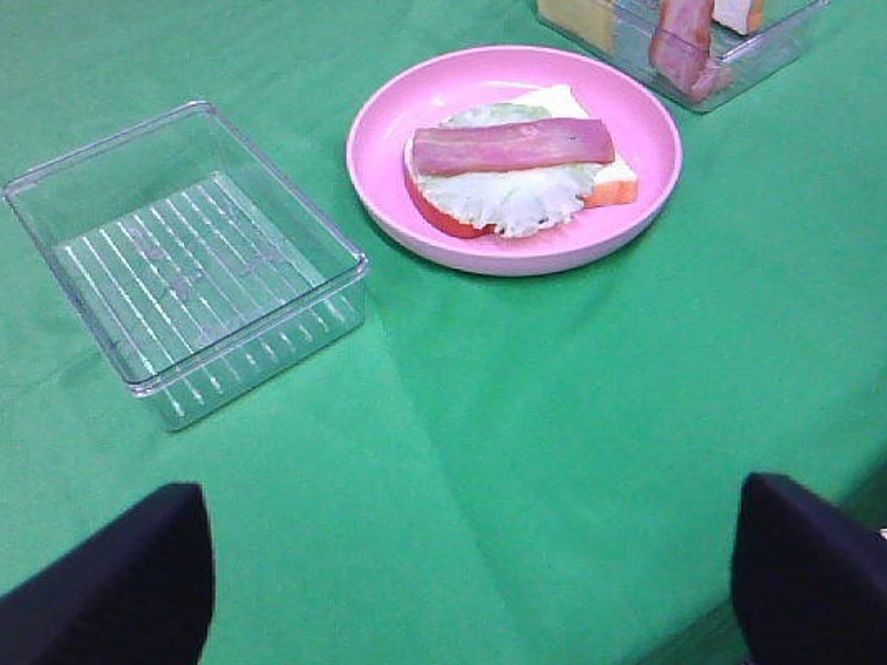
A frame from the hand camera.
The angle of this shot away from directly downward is 39 deg.
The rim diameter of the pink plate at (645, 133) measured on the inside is 8 inches.
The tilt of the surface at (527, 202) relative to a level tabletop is 15 deg.
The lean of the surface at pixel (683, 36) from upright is 5 deg.
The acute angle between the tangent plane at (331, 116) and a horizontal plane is 0 deg.
